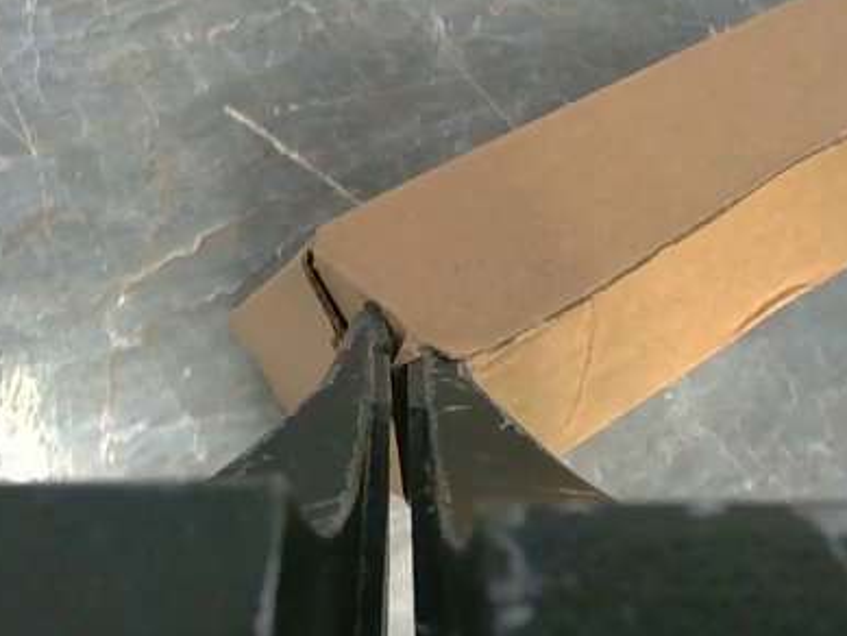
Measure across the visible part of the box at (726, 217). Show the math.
Real size ~ 5.8 cm
Edges: (652, 65), (772, 312)
Size in pixels = sqrt((772 - 652)**2 + (312 - 65)**2) = 275 px
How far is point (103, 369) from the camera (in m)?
0.322
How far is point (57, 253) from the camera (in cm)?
32.3
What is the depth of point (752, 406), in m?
0.397
